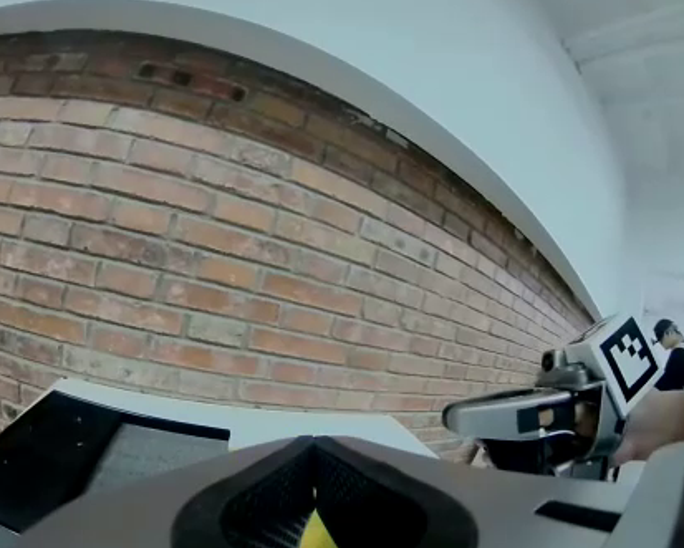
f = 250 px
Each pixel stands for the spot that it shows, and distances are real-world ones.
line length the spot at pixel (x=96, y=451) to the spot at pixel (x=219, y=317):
0.31 meters
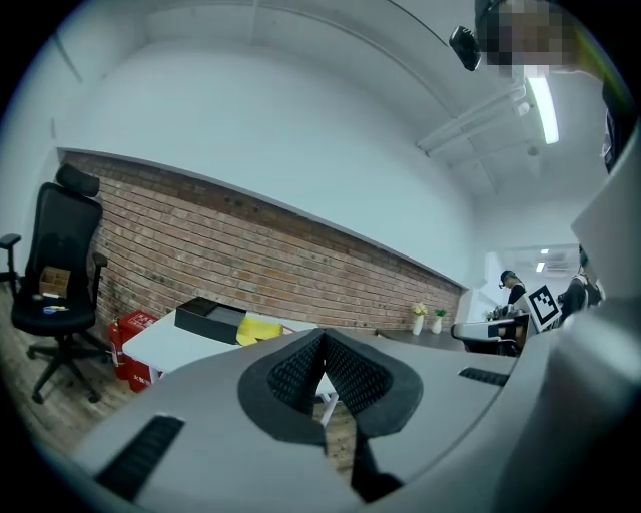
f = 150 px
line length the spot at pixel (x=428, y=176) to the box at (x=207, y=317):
2.16 meters
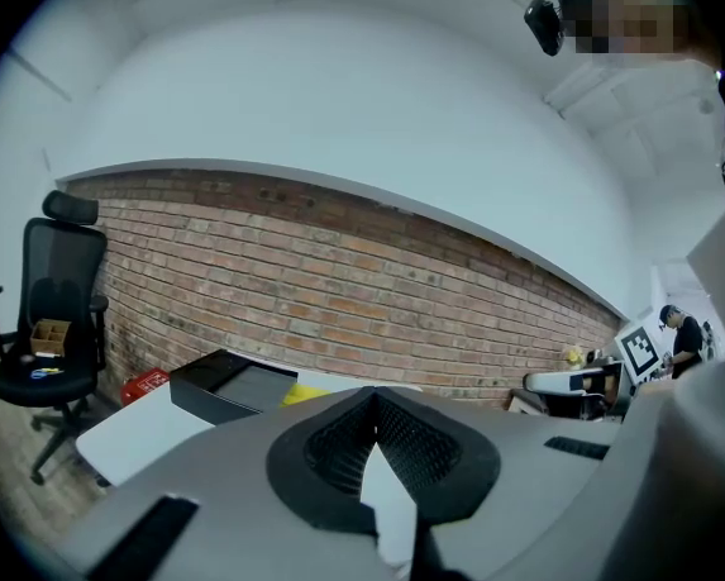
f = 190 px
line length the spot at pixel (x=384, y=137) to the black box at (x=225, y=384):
0.87 meters
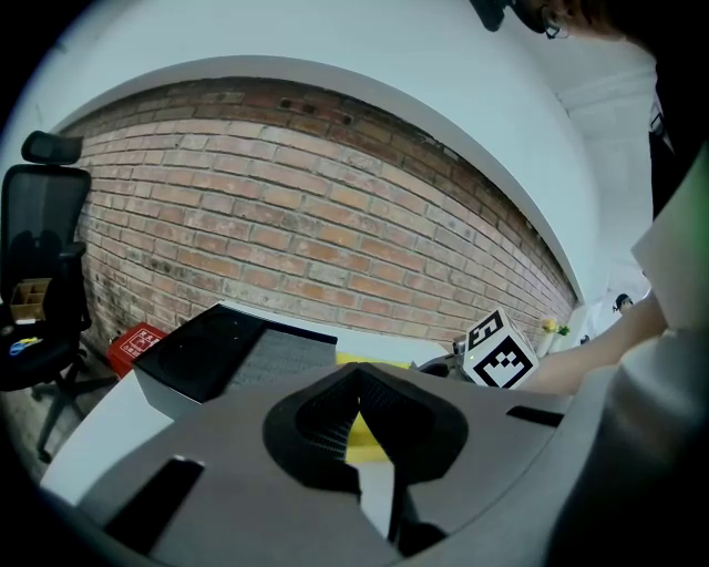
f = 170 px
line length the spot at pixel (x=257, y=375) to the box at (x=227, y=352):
0.05 meters
